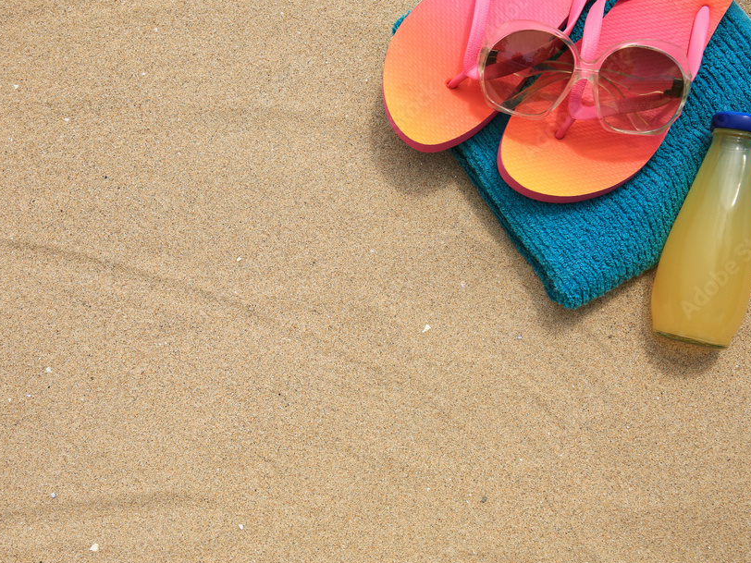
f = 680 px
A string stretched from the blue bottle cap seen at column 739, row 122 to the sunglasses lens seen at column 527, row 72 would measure 14.7 cm.
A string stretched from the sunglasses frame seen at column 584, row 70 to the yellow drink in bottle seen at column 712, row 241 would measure 15.0 cm.
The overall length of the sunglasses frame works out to 14.9 cm.
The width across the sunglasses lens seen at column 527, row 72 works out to 6.1 cm.
